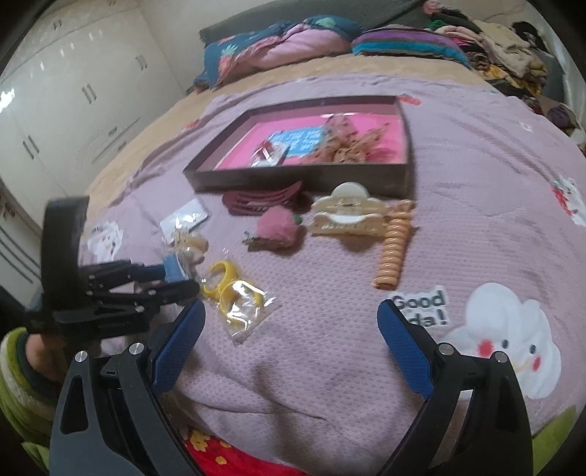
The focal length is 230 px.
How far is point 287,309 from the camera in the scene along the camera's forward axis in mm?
172

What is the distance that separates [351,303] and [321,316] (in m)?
0.025

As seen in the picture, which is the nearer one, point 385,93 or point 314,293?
point 314,293

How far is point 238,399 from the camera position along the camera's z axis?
14.4 cm

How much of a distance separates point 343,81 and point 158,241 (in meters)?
0.584

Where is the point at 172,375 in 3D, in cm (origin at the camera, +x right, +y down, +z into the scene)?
(-4.9, 5.6, 7.1)

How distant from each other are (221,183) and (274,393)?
0.258 meters

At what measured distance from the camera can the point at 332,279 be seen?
17.8 centimetres

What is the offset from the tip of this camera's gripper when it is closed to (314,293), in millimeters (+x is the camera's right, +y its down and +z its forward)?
(18, 5, 46)

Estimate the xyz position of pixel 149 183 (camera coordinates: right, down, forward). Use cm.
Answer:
(-31.7, -12.8, 41.9)

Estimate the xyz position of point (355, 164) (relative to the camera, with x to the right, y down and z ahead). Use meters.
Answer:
(0.062, -0.073, 0.200)

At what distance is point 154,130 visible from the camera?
3.150 ft

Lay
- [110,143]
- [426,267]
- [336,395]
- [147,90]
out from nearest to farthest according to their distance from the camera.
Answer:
[336,395] → [426,267] → [110,143] → [147,90]

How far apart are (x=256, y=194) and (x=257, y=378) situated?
0.654 ft

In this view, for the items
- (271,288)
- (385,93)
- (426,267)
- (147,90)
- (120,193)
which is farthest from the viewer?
(147,90)

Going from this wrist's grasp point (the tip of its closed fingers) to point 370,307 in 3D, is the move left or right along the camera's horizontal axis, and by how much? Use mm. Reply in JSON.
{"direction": "right", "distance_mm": 58}

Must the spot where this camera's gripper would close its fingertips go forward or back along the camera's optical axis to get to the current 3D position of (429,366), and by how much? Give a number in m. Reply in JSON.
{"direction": "back", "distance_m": 0.068}

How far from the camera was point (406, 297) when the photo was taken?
5.87 inches

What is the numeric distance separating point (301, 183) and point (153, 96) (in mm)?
2820

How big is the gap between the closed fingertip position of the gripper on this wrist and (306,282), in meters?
0.055

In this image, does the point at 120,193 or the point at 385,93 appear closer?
the point at 385,93

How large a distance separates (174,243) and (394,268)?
24.8cm

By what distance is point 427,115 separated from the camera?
290 millimetres

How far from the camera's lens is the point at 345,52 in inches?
36.81

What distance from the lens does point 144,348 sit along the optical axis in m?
0.067

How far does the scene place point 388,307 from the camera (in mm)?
104
